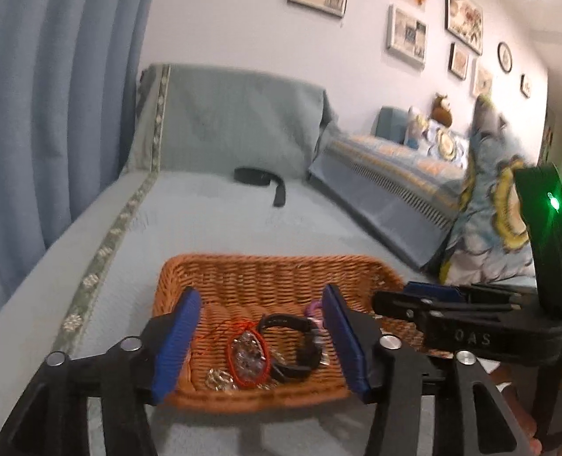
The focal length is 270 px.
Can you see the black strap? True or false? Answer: true
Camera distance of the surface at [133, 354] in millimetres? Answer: 66 millimetres or so.
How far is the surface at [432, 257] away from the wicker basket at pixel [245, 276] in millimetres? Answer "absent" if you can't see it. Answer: Straight line: 421 millimetres.
